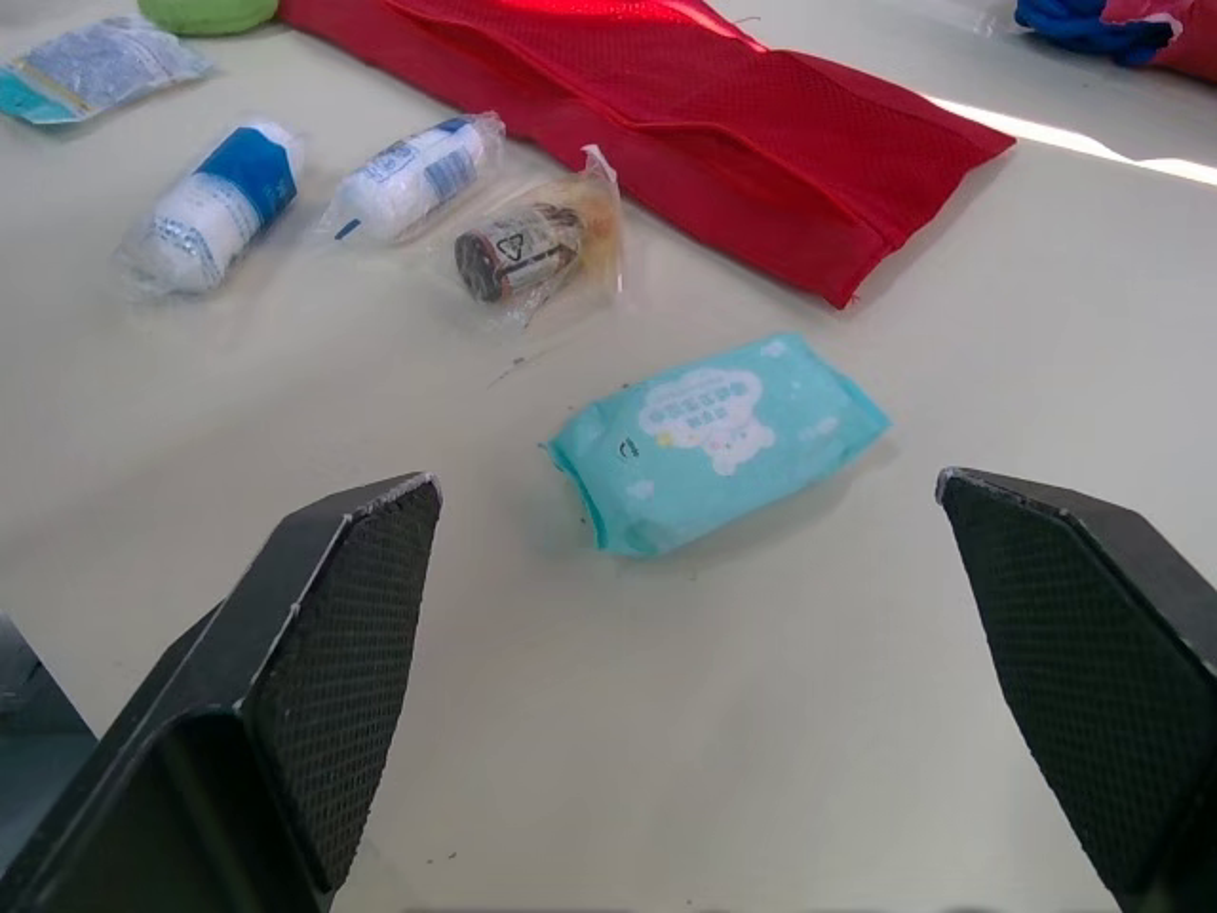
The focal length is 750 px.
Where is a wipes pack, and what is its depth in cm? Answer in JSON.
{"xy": [717, 438], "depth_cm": 21.2}
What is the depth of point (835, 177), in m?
0.320
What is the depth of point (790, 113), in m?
0.353
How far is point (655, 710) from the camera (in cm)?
18.0
